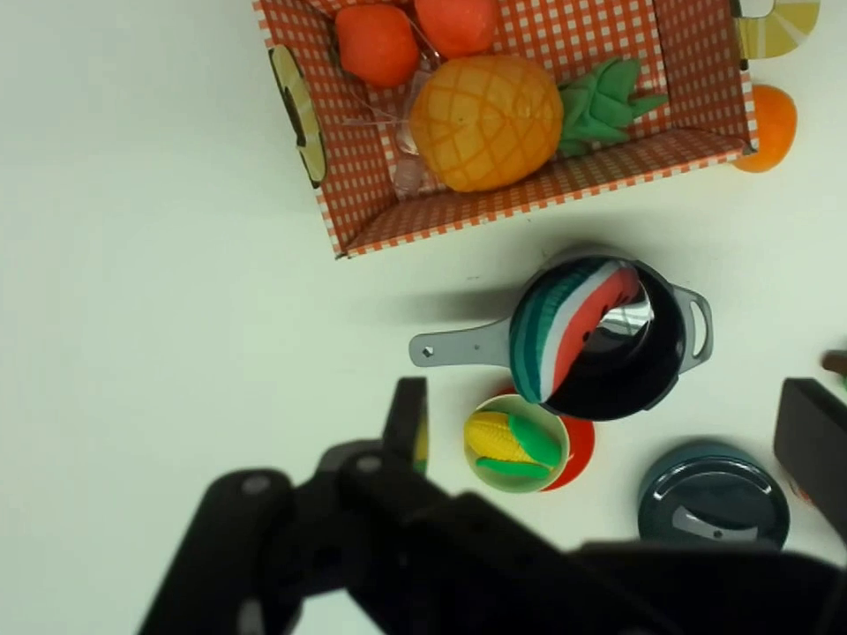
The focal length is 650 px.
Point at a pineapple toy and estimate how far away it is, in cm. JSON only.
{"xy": [494, 117], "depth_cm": 39.6}
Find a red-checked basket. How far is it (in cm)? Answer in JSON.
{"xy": [678, 33], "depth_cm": 41.8}
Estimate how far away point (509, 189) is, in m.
0.431
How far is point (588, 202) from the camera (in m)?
0.483
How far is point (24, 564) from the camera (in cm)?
62.4
